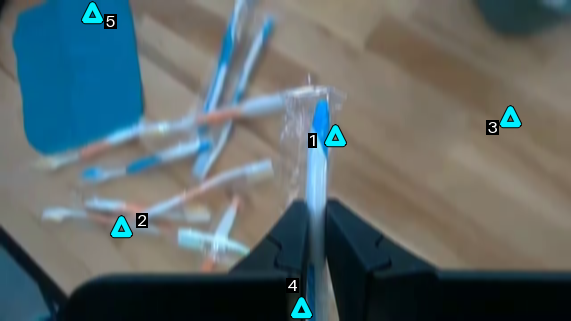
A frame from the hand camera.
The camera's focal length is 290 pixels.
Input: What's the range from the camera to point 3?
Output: It's about 24.6 cm away.
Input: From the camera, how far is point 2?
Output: About 34.3 cm from the camera.
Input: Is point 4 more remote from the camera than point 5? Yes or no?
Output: No.
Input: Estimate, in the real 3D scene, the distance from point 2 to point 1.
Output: Approximately 27.3 cm.
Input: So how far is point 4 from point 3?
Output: It comes to 27.1 cm.
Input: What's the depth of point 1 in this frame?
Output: It's roughly 28.5 cm from the lens.
